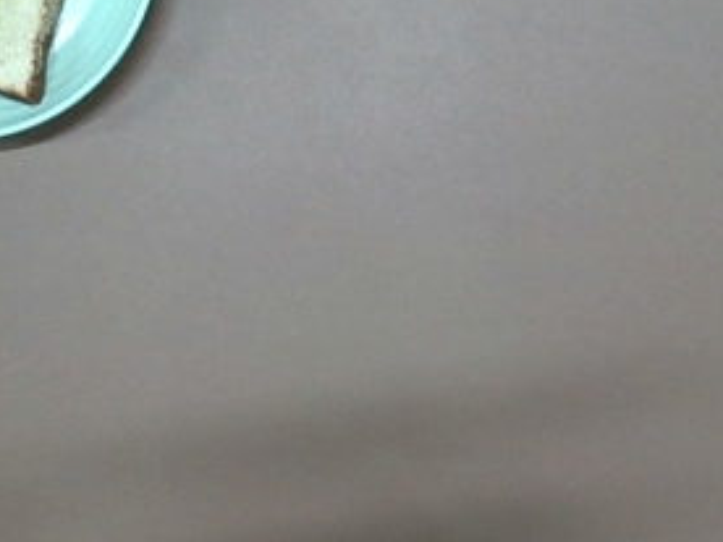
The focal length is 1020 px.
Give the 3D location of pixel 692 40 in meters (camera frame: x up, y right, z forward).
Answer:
(0.112, 0.162, 0.503)

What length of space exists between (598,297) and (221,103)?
211mm

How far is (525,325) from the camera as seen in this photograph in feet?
1.689

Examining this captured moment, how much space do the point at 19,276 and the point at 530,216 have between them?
10.15 inches

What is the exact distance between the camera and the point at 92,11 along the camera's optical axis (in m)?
0.501

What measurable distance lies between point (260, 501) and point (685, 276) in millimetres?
247

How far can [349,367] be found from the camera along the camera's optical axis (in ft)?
1.698

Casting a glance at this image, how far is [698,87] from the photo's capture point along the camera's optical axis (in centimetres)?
50.5

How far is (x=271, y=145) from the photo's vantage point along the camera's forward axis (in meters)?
0.509

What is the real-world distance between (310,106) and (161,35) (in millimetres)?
79

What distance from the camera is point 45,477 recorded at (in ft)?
1.718

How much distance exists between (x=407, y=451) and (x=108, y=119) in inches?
8.80

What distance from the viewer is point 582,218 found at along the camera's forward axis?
1.675ft

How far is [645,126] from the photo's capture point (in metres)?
0.506

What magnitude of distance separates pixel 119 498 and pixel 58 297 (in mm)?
109

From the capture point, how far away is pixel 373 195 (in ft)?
1.675

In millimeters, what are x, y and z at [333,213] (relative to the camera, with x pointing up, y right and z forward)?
(28, -14, 511)

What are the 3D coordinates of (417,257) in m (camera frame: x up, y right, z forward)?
(0.006, 0.028, 0.513)
